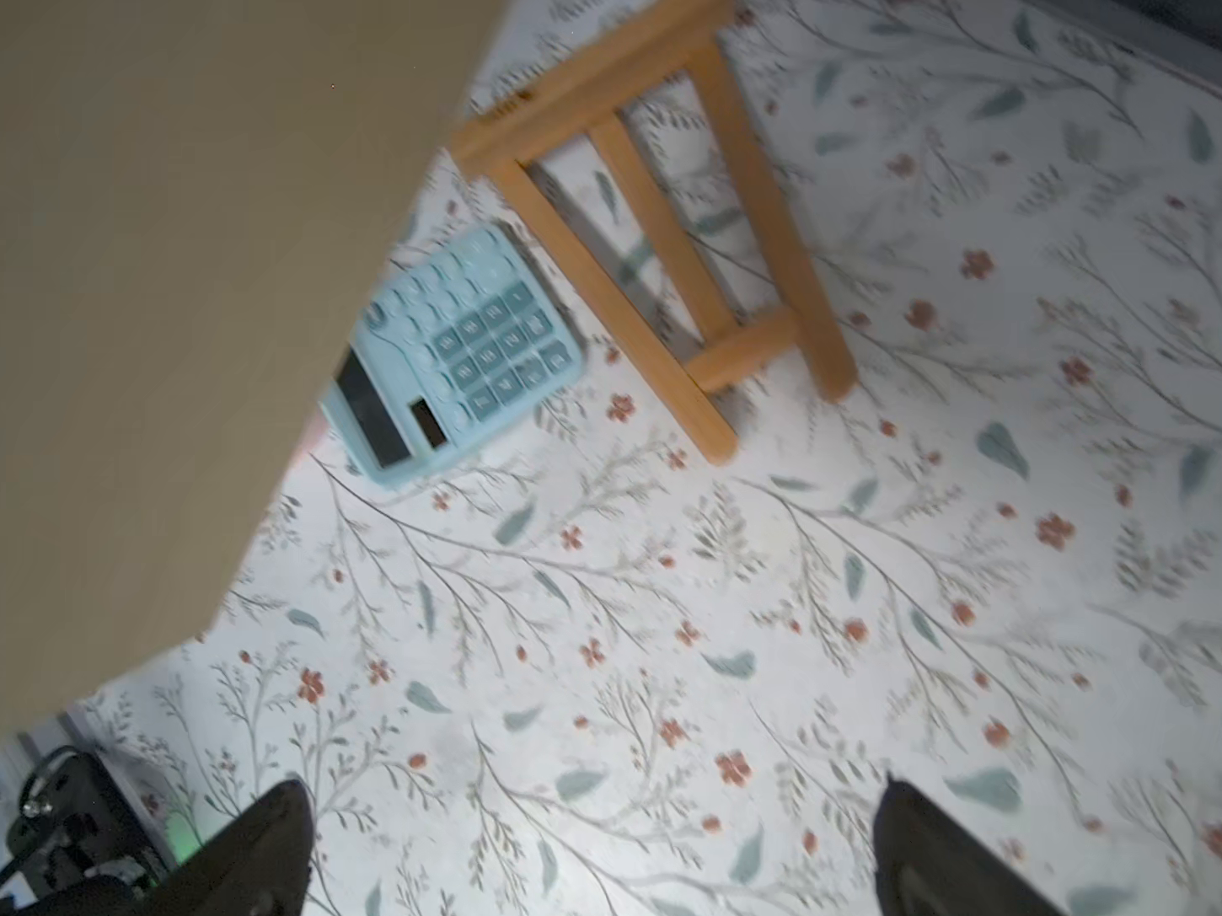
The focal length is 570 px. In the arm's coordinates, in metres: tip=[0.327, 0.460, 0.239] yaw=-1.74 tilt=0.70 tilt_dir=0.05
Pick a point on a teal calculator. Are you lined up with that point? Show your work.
Teal calculator: pixel (466, 345)
Going straight down, the gripper lands at: (676, 688)
Error right in the image ~ -0.123 m
Error up in the image ~ 0.186 m
Image right, in the arm's axes = (cos(yaw), sin(yaw)) = (cos(-1.74), sin(-1.74)) = (-0.168, -0.986)
Image up, in the arm's axes = (-sin(yaw), cos(yaw)) = (0.986, -0.168)
Move = error right * image right + error up * image up = -0.123 * (-0.168, -0.986) + 0.186 * (0.986, -0.168) = (0.204, 0.090) m
Target = tip + move = (0.327, 0.460) + (0.204, 0.090) = (0.531, 0.550) m
Distance to move = sqrt(0.204**2 + 0.090**2) = 0.223 m
Lined up (within 0.02 m)? 0.223 >= 0.02, so no
